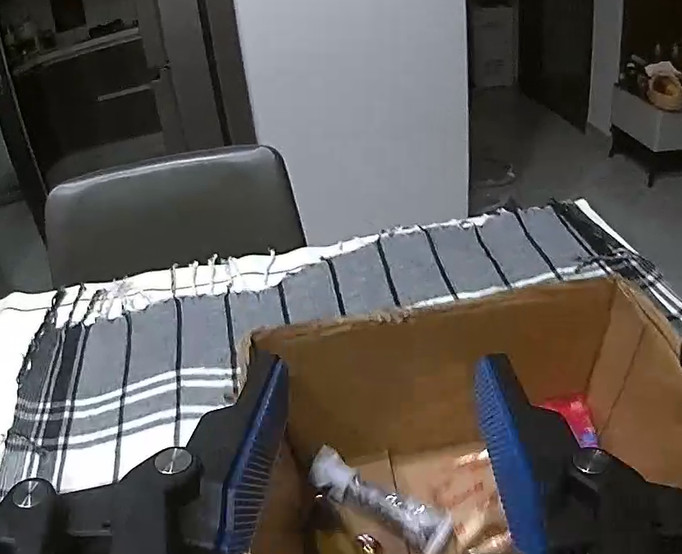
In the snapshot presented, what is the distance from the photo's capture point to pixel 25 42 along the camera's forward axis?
112.15 inches

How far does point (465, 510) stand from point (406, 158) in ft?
3.954

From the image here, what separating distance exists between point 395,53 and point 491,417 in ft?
4.148

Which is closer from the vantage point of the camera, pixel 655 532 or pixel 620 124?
pixel 655 532

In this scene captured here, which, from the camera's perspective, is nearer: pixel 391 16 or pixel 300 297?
pixel 300 297

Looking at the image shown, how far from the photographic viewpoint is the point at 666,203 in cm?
188.2

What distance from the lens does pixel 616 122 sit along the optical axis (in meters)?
2.143

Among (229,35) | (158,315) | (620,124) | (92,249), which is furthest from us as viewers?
(620,124)

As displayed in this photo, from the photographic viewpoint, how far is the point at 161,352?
19.60 inches

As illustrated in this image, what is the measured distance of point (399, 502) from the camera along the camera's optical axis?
1.008 feet

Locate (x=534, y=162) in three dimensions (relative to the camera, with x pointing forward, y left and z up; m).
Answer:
(2.309, -0.948, 0.557)

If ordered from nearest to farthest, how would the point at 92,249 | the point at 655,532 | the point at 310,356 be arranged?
the point at 655,532 → the point at 310,356 → the point at 92,249

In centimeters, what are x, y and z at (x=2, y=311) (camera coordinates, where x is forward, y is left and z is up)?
(58.6, 47.3, -5.6)

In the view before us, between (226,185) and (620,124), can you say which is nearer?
(226,185)

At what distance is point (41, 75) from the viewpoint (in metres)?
2.724

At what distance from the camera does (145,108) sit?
9.778 ft

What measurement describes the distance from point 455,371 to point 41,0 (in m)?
3.907

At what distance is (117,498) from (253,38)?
1.254 m

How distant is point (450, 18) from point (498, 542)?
4.051 feet

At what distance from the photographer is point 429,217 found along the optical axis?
1.529 metres

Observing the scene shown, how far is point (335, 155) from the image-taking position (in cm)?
136.6

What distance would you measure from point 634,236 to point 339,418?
1824 millimetres

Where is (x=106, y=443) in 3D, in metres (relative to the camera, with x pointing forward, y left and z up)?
(0.407, 0.215, -0.154)
